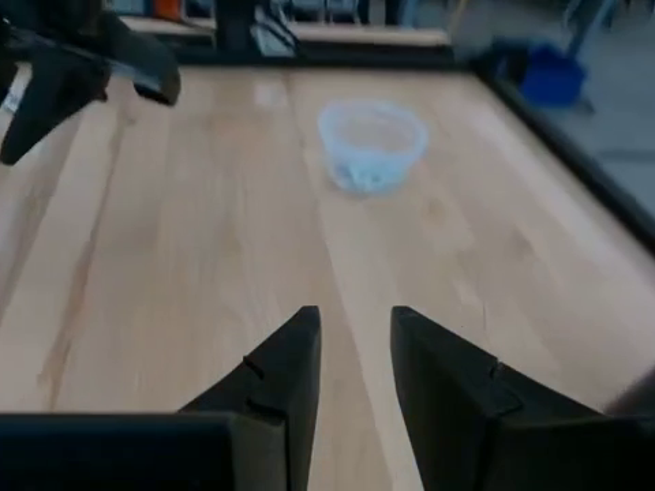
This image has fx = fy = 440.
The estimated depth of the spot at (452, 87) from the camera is 64.7 cm.
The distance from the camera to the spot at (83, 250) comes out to 34.0 cm.
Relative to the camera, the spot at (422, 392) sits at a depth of 8.3 cm.
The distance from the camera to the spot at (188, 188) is 40.9 cm.
